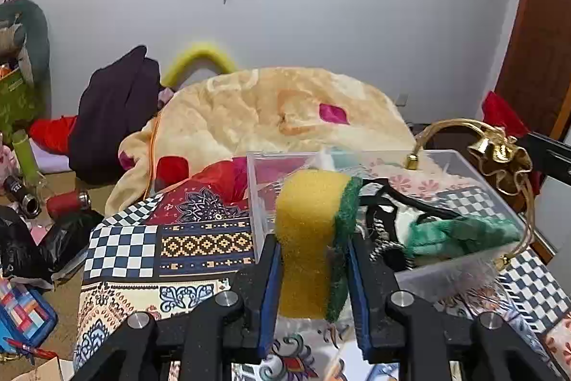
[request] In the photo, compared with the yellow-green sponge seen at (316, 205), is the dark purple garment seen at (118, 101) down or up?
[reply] Up.
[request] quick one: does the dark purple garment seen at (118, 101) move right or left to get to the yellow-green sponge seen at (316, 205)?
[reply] Right.
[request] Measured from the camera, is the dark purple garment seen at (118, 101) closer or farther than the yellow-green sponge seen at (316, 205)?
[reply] Farther.
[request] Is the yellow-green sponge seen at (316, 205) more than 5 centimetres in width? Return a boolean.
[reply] False
